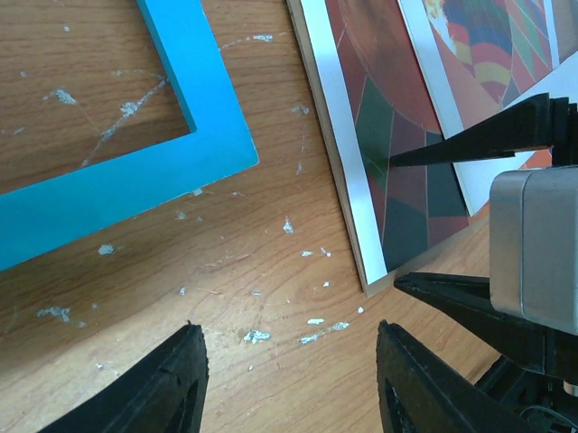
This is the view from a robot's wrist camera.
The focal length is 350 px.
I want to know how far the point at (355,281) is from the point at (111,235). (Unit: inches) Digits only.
5.0
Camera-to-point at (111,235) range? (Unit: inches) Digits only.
5.1
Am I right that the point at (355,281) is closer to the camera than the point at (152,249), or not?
Nope.
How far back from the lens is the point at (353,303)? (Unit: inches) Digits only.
7.7
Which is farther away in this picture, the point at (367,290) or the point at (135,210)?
point at (367,290)
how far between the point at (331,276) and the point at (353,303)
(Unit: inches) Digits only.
0.9
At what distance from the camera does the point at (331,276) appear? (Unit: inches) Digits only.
7.4
